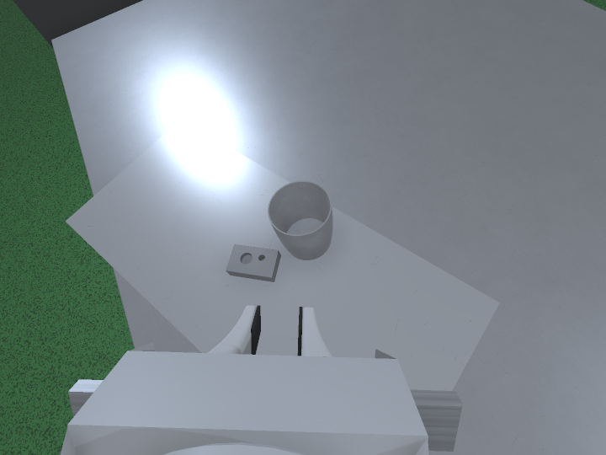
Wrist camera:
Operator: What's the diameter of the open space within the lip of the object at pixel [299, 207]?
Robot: 0.080 metres
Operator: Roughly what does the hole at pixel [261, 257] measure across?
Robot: 0.010 metres
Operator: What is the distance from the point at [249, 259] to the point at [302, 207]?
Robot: 0.111 metres
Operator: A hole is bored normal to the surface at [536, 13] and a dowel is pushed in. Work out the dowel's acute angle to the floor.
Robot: 90 degrees
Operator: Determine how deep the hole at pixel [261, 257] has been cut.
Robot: 0.014 metres
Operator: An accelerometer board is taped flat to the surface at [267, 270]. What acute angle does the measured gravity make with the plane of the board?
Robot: 90 degrees
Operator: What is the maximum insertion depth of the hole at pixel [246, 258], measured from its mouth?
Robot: 0.009 metres
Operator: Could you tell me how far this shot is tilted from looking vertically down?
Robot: 29 degrees
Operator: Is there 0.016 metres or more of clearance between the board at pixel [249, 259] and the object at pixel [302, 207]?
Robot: no
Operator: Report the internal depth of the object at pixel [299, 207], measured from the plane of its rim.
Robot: 0.088 metres
